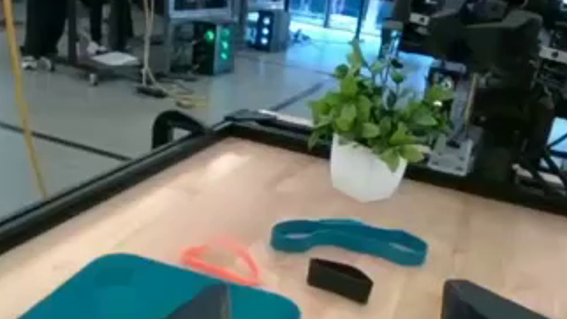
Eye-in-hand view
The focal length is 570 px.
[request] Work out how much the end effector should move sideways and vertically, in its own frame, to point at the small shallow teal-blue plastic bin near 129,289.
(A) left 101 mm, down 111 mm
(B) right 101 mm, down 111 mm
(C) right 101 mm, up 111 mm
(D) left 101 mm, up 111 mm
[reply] (A)
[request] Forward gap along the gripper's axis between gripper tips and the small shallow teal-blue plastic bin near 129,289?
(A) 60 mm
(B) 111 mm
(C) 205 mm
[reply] (C)
